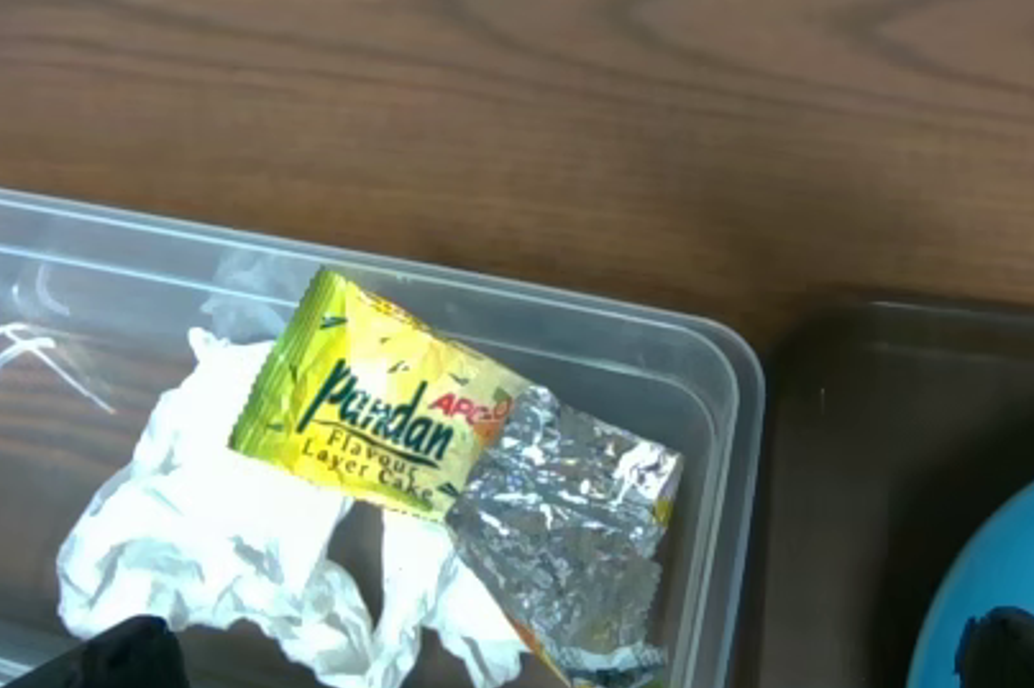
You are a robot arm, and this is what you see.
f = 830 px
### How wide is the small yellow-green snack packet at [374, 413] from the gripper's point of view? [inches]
2.5 inches

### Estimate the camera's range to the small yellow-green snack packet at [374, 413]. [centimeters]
24.1 centimeters

